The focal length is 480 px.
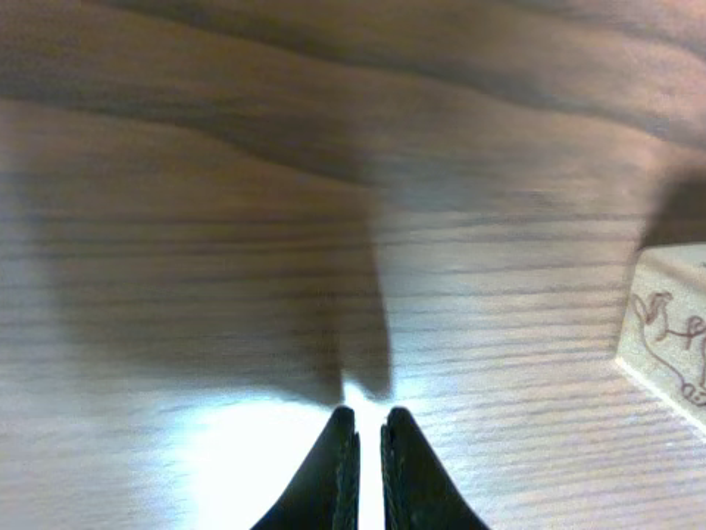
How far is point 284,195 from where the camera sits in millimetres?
81

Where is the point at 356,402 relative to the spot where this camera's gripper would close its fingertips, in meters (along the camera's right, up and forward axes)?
(-0.001, 0.005, 0.005)

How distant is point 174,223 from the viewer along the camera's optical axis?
0.260ft

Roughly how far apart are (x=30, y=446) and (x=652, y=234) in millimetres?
131

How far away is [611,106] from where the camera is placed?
87mm

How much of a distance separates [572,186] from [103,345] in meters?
0.092

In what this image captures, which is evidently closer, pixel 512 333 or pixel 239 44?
pixel 239 44

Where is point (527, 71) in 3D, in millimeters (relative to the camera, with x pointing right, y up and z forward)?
(30, 34, 82)

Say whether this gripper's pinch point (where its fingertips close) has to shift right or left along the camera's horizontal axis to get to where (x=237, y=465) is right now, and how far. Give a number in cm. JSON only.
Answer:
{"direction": "left", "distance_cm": 2.6}

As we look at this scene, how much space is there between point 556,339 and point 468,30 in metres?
0.067

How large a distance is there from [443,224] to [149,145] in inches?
2.04

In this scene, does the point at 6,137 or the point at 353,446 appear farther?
the point at 353,446

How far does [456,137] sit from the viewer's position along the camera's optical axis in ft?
0.274

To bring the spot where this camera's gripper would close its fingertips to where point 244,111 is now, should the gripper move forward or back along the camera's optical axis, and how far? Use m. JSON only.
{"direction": "back", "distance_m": 0.020}

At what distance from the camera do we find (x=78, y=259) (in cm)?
7.8

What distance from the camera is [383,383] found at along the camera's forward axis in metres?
0.100

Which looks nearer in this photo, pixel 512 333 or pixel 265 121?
pixel 265 121

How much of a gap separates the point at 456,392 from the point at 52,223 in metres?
0.083

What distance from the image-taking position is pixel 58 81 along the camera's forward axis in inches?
2.71

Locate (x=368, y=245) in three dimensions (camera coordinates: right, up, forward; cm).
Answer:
(0.3, 0.4, 8.8)

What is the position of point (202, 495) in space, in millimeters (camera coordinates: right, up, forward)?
(-32, -49, 101)

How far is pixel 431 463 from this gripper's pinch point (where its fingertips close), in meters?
0.026

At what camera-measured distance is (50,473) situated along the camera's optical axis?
0.302ft

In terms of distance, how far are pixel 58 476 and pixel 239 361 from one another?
42mm

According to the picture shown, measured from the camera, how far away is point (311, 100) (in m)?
0.077
